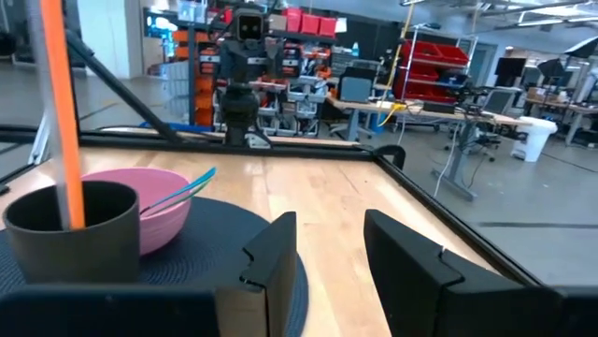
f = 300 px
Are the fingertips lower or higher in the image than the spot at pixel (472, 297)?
higher
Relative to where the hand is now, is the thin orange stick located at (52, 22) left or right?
left
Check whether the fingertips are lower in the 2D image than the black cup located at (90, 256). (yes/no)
no
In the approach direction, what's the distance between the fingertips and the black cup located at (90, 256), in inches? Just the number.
2.5
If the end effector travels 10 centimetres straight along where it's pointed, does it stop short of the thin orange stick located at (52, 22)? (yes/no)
no
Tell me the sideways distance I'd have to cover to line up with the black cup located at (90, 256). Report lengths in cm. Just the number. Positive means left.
14.6
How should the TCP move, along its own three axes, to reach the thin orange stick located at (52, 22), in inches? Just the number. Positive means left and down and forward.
4.5, -2.7, 1.7
